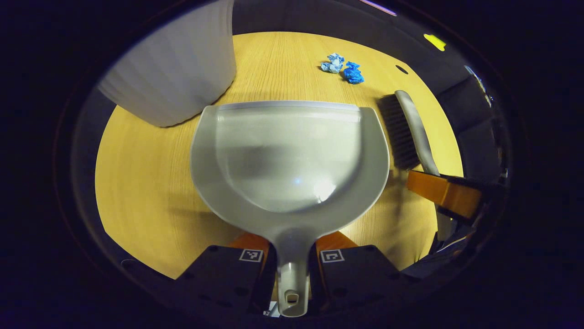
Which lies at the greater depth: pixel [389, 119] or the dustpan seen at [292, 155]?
Pixel [389, 119]
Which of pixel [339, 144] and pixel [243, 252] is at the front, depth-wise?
Pixel [243, 252]
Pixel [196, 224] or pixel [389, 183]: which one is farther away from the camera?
Pixel [389, 183]
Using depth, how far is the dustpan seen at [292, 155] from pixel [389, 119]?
17.6cm
